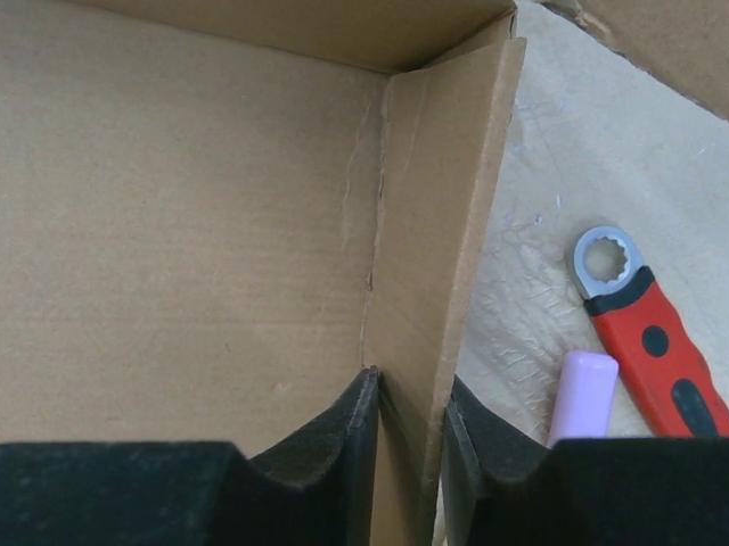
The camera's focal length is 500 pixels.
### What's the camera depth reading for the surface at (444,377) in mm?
Looks like 118 mm.

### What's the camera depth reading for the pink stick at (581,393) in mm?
Looks like 198 mm.

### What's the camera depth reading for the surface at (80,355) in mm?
Looks like 190 mm.

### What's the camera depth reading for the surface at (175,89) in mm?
Looks like 178 mm.

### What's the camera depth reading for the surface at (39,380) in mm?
Looks like 189 mm.

